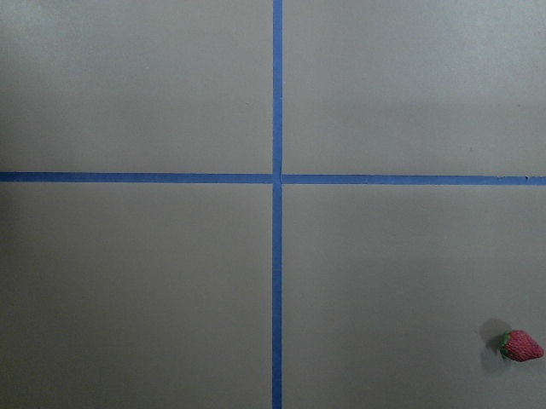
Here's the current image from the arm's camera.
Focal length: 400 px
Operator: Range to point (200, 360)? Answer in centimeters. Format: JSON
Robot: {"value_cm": 39.9}
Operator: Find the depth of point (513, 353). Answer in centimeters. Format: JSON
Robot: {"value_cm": 38.6}
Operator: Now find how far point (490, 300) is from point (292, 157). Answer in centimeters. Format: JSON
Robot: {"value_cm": 25.5}
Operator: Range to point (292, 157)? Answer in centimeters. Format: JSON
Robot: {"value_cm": 41.1}
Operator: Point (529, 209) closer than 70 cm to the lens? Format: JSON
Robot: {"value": true}
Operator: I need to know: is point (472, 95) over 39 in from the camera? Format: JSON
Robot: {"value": false}
